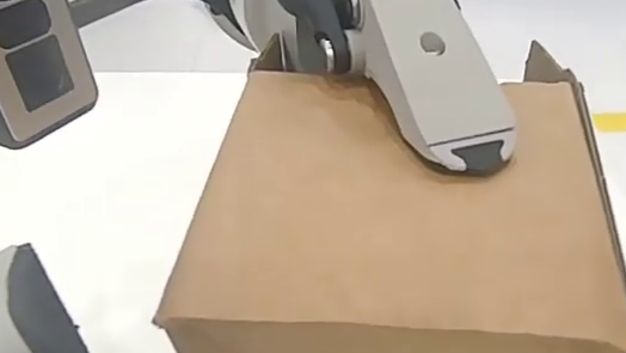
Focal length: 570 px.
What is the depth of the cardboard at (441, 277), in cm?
9.9
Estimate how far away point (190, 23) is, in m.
2.045
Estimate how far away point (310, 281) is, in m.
0.098
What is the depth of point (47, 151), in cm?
47.7
